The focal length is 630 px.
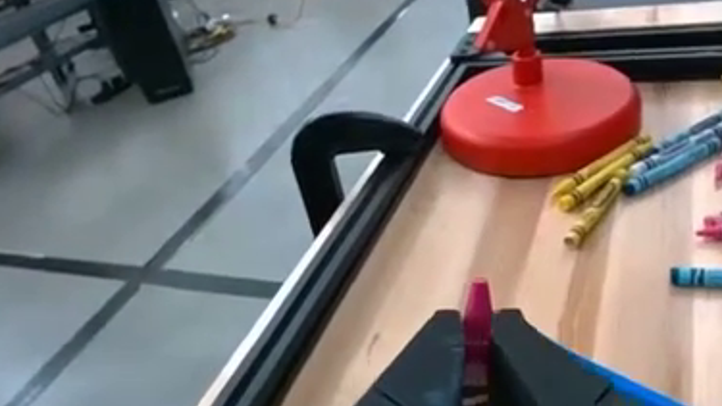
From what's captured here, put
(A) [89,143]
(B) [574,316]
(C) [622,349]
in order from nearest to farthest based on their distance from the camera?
(C) [622,349], (B) [574,316], (A) [89,143]

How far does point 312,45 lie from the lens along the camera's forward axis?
3550 mm

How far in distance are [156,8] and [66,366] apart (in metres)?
2.008

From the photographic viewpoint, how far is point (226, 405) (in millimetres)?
292

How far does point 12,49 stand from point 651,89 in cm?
403.6

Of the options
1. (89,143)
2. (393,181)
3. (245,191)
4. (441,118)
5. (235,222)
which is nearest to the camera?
(393,181)

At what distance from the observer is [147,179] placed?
2.609 m

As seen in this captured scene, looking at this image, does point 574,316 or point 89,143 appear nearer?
point 574,316

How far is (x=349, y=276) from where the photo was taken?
0.370 m

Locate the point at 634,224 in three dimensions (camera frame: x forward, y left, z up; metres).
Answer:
(0.352, -0.160, -0.012)

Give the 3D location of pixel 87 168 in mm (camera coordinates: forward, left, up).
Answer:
(2843, 1184, 147)

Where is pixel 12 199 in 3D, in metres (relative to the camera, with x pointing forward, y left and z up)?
(2.744, 1.451, 0.012)

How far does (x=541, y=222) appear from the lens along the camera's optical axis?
0.375 metres

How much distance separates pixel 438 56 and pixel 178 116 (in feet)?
4.206

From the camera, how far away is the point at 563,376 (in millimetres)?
76

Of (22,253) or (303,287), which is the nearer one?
(303,287)

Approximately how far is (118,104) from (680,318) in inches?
139.43

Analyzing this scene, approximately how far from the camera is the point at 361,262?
380mm

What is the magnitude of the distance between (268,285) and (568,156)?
148.7 cm

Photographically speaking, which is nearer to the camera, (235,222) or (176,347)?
(176,347)

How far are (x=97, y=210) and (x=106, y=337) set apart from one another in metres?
0.820

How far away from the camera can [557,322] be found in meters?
0.303

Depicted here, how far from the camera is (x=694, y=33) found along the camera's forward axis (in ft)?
1.666
